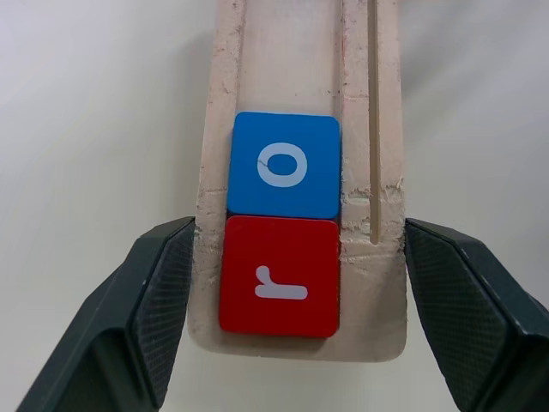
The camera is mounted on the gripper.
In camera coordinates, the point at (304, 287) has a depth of 8.8 centimeters.
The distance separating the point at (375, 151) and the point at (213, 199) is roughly 5.1 centimeters.
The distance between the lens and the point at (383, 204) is 9.7 centimeters.
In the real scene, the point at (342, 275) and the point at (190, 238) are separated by 4.3 centimeters, point to point.
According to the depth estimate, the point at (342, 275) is 9.2 centimeters from the camera.
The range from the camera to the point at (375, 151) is 10.2 centimeters.
